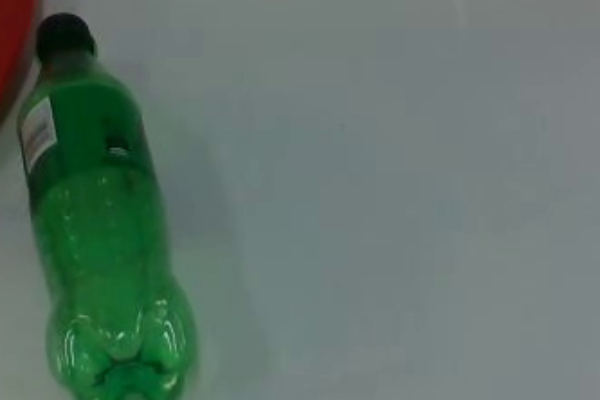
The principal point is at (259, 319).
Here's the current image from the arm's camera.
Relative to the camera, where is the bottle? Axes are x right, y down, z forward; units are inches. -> (-2.2, 0.2, 17.6)
